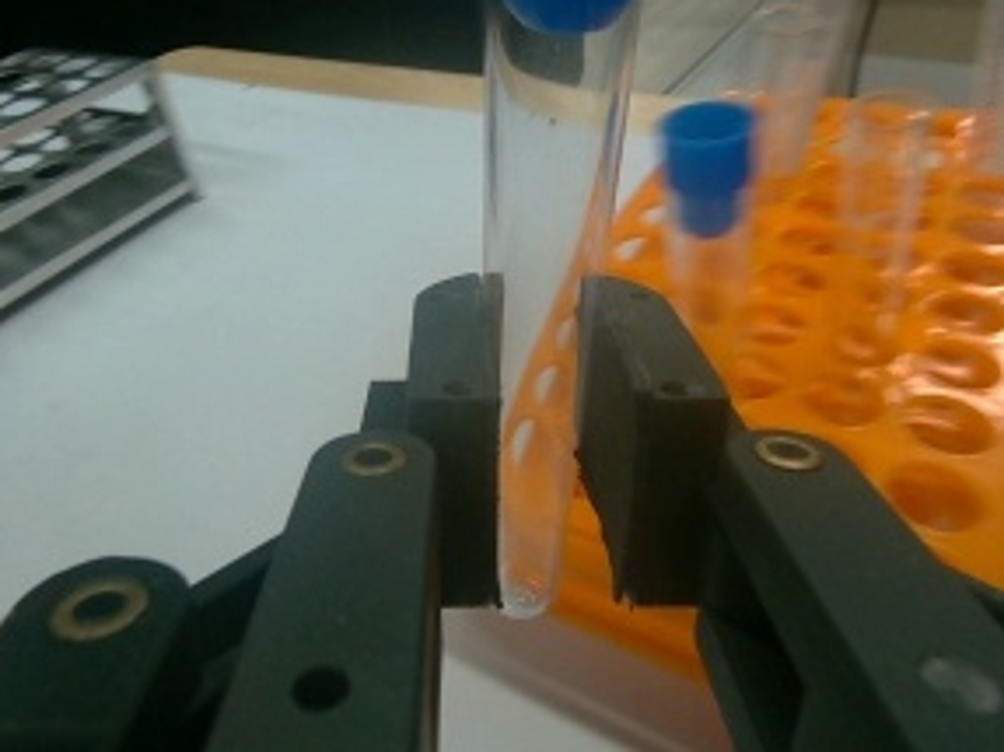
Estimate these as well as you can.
Prompt: The gripper's maximum opening is 3 cm. Is the blue cap at <708, 127> narrow enough to go between the fingers? True or false?
Response: True

Prompt: To get to the blue cap at <708, 127> in this view, which way must the orange rack at <928, 410> slide, left or right?
Response: Left

Prompt: Which way does the orange rack at <928, 410> have to go in the picture to reach the blue cap at <708, 127>? Up or down?
Response: Up

